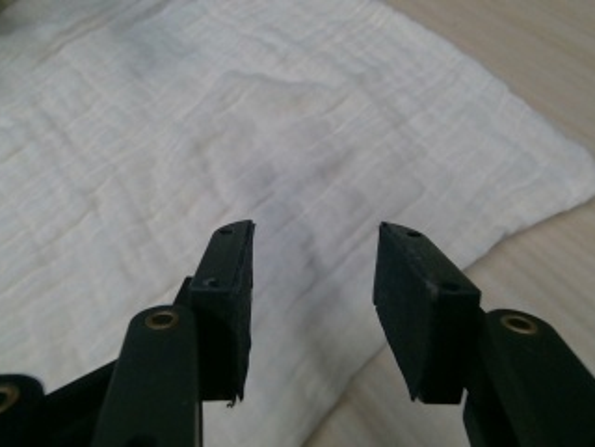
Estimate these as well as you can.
Q: distance between the point at (240, 30) and the point at (322, 112)? [centimetres]
Answer:
7.4
Compute the depth of the point at (489, 174) in camera coordinates. [centimetres]
Answer:
18.3
What is the depth value of the point at (322, 112)? [centimetres]
Answer:
19.8
Is the point at (400, 181) farther from the camera than the point at (240, 30)? (Y/N)
Answer:
N
Is it the point at (105, 94) or the point at (465, 215) that's closer to the camera?
Answer:
point at (465, 215)
the depth at the point at (41, 351)? [centimetres]
Answer:
14.7
